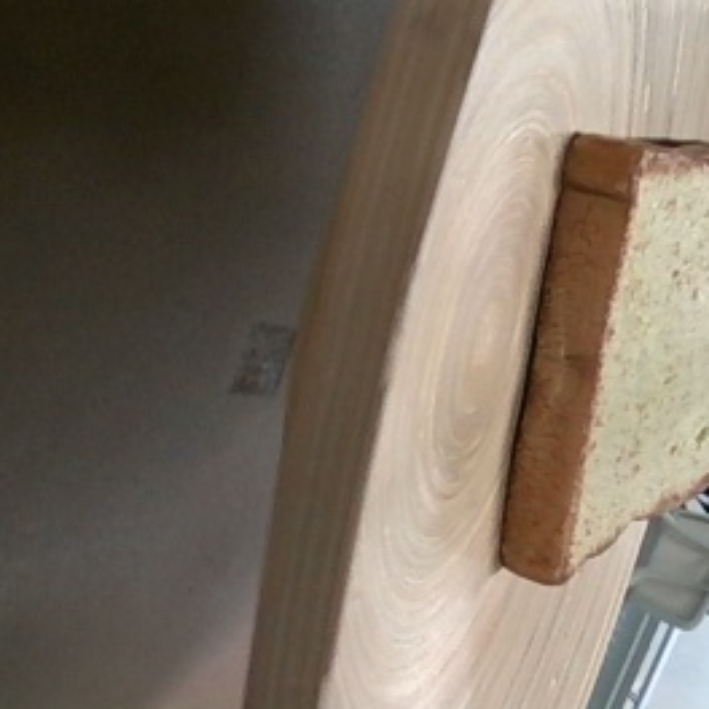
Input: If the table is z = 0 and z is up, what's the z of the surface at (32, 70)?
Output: 0.0 centimetres.
